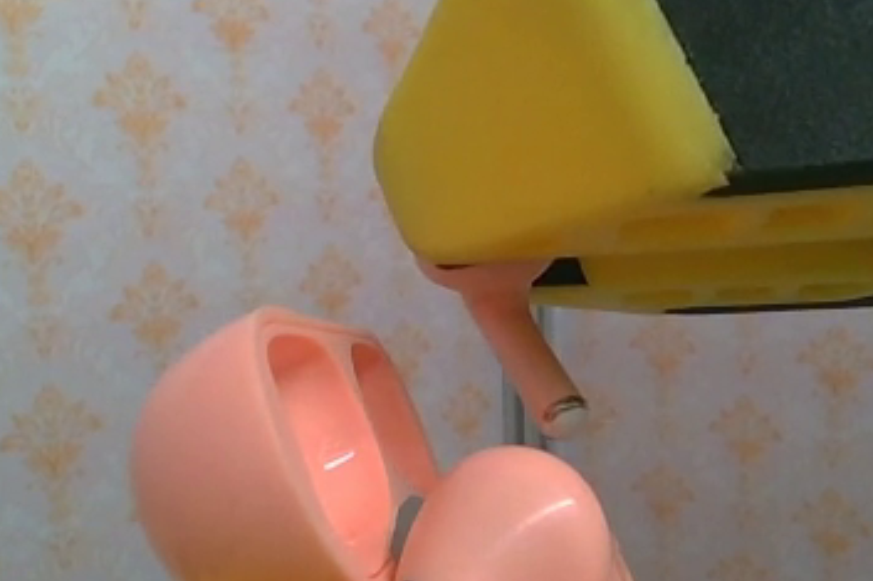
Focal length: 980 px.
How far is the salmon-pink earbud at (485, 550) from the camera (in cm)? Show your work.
Actual size ≈ 1.4 cm
Opposite edges: (404, 550), (612, 550)
Size in the image = 612 − 404 = 208 px
Distance from the camera = focal length × actual size ÷ size in the image = 980 × 1.4 ÷ 208 = 6.6 cm
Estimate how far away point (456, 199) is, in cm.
9.4
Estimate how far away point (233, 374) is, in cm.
6.0
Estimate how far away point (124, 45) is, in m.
0.57
